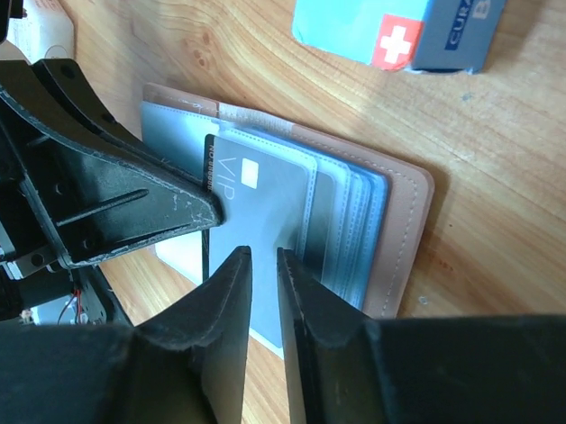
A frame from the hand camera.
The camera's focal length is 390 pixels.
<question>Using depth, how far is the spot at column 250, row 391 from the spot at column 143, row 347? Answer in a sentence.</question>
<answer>It's about 21.1 cm.</answer>
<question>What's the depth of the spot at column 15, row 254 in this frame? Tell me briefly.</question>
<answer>Roughly 17.4 cm.</answer>
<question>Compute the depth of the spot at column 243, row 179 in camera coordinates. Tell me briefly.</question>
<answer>15.9 cm from the camera.</answer>
